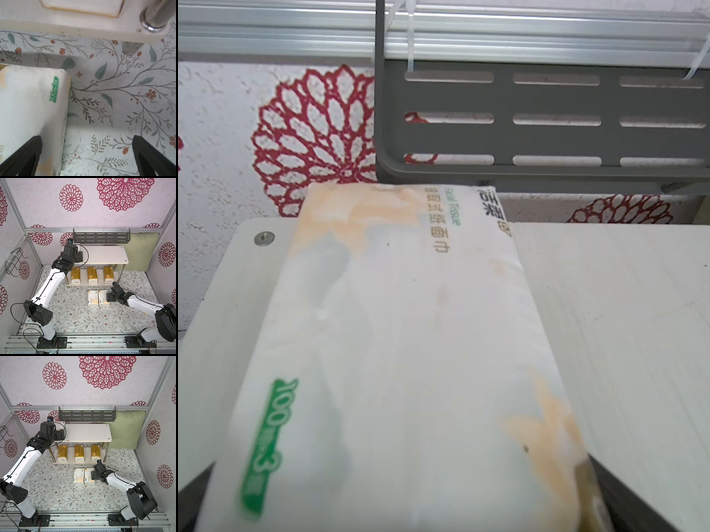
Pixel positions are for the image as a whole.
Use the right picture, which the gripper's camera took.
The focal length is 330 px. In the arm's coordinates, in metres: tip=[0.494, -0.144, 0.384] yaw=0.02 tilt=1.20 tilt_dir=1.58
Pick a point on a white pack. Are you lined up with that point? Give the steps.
White pack: at (398, 319)
Spot straight below the gripper: (413, 466)
Gap right in the image ≈ -0.004 m
Gap up in the image ≈ 0.028 m
Image right, in the arm's axes = (cos(yaw), sin(yaw)) = (cos(0.02), sin(0.02)) = (1.000, 0.020)
Image up, in the arm's axes = (-sin(yaw), cos(yaw)) = (-0.020, 1.000)
Move = gap right · image right + gap up · image up = -0.004 · (1.000, 0.020) + 0.028 · (-0.020, 1.000) = (-0.005, 0.028) m
New position = tip + move = (0.494, -0.144) + (-0.005, 0.028) = (0.489, -0.116) m
Length of the move = √((-0.005)² + 0.028²) = 0.028 m
Lined up (within 0.02 m)? 0.028 ≥ 0.02, so no
